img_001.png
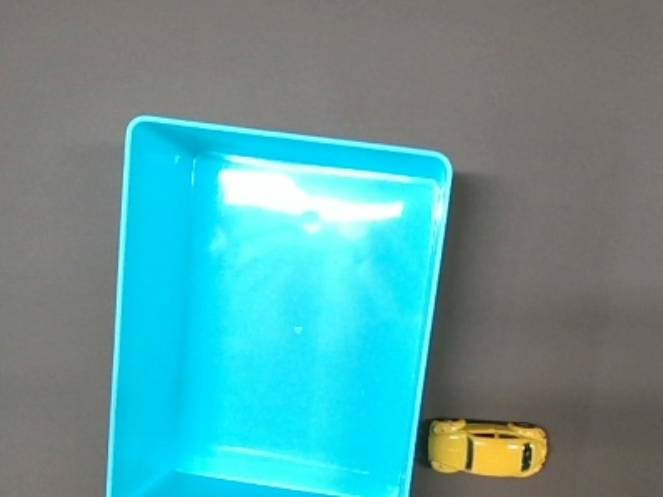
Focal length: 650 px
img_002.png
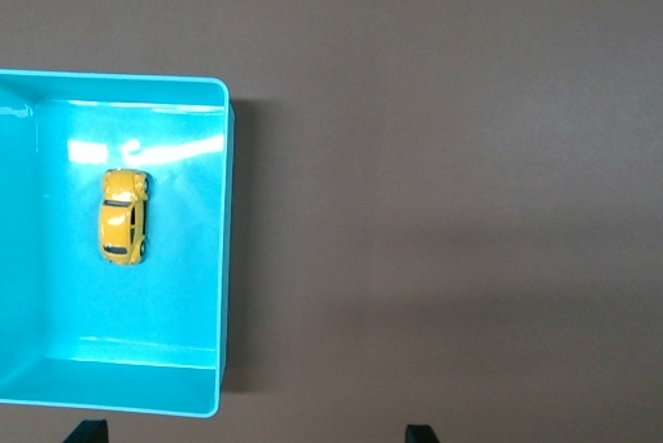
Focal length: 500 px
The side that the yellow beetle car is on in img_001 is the right.
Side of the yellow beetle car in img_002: left.
